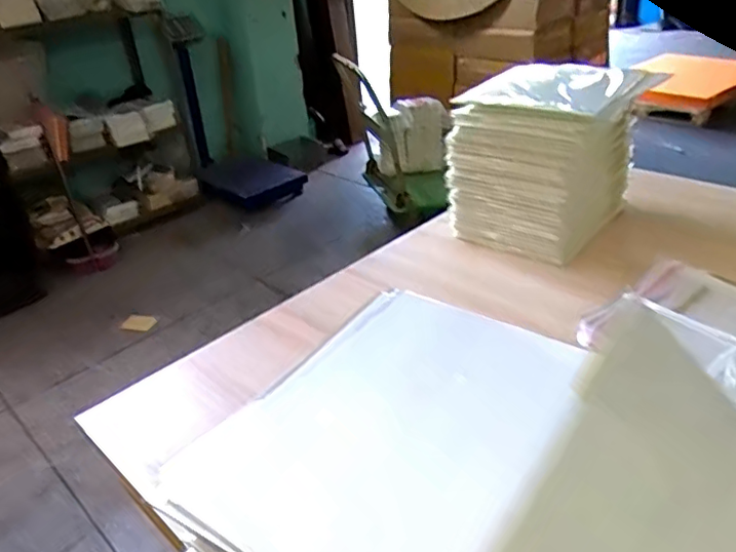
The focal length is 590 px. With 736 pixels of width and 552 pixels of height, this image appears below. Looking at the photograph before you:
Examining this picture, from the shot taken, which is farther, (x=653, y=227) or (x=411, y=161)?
(x=411, y=161)

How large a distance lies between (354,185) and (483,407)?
2337 mm

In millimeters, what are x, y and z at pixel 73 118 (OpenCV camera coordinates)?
(-1165, -623, 2328)

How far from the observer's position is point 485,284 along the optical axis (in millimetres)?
993

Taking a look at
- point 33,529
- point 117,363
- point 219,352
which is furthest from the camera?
point 117,363

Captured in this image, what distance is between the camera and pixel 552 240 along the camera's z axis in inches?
37.23

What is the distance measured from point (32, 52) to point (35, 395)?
1.167 m

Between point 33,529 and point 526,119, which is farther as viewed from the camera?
point 33,529

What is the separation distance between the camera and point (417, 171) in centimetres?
269.0

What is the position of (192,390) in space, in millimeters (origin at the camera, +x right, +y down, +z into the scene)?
(-259, 169, 870)

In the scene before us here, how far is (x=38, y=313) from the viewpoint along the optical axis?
2.405 meters

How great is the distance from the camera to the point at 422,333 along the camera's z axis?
1.765 ft

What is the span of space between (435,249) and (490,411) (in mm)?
541

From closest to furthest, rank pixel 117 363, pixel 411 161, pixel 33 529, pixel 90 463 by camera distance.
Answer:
pixel 33 529 → pixel 90 463 → pixel 117 363 → pixel 411 161

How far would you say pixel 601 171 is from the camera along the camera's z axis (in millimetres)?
977

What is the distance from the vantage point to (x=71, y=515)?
153.2 cm

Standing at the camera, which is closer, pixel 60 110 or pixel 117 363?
pixel 117 363

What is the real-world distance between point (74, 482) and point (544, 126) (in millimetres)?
1505

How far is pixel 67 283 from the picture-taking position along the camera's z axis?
246.9 cm

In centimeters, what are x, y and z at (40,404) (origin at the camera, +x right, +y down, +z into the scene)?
(-106.5, 41.9, 191.5)

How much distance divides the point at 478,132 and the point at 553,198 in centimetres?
15.7

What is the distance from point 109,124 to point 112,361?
1.024 metres

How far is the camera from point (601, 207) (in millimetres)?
1035
